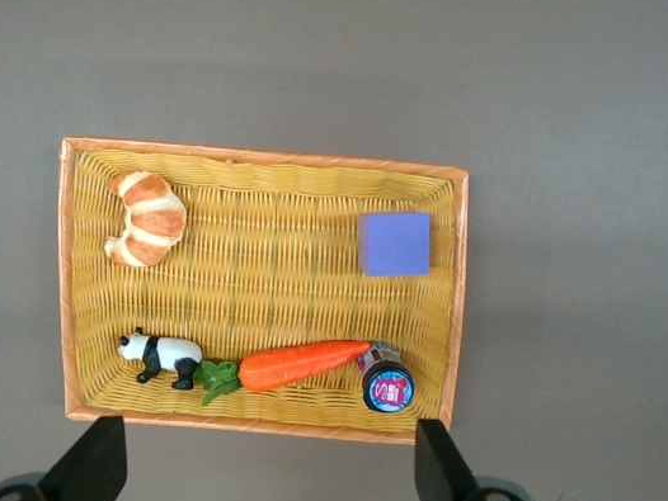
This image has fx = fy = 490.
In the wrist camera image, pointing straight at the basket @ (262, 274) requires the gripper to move up.
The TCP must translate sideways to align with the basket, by 1.3 inches left.
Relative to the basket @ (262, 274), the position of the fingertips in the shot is lower.
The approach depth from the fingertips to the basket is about 15.0 inches.
